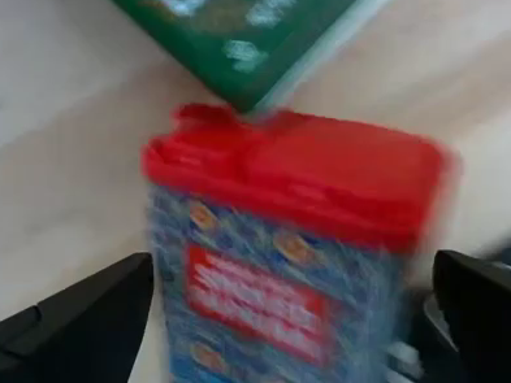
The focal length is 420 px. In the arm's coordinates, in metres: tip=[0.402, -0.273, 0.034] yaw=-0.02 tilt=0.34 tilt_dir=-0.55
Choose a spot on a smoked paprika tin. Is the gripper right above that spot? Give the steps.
Smoked paprika tin: at (294, 196)
Where the gripper would land: (294, 268)
Offset right in the image: about -0.007 m
Offset up in the image: about 0.028 m
Image right, in the arm's axes = (cos(yaw), sin(yaw)) = (cos(-0.02), sin(-0.02)) = (1.000, -0.020)
Image up, in the arm's axes = (-sin(yaw), cos(yaw)) = (0.020, 1.000)
Move = offset right * image right + offset up * image up = -0.007 * (1.000, -0.020) + 0.028 * (0.020, 1.000) = (-0.006, 0.028) m
New position = tip + move = (0.402, -0.273) + (-0.006, 0.028) = (0.396, -0.245) m
Length of the move = sqrt((-0.006)^2 + 0.028^2) = 0.029 m
Lined up (within 0.02 m)? 0.029 >= 0.02, so no
